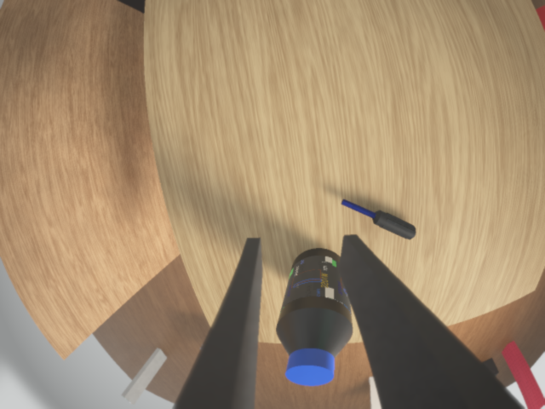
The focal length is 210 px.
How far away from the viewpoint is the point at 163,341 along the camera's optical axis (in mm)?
1730

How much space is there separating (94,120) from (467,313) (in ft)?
2.588

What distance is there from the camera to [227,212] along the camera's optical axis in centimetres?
21.5

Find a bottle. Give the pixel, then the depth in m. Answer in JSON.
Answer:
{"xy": [314, 317], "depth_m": 0.122}

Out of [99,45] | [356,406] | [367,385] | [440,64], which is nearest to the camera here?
[440,64]

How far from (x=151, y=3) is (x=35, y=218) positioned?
1.287 ft

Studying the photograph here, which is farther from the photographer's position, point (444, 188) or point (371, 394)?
point (371, 394)

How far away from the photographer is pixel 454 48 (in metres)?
0.114

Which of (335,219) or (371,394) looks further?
(371,394)

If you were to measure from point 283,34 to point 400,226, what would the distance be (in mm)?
204

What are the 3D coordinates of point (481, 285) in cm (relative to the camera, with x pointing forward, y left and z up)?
(17.2, -27.9, -10.8)

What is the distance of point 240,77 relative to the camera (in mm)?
172

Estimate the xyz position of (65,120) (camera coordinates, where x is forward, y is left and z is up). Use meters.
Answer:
(0.267, 0.425, 0.173)

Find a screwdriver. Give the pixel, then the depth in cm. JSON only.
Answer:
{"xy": [385, 221], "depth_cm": 16.9}

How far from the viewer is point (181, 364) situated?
6.023ft

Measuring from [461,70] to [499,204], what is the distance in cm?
15.3

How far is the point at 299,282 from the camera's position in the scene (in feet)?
0.528

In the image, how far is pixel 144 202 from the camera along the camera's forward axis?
0.508 m

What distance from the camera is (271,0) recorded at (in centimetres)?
14.1
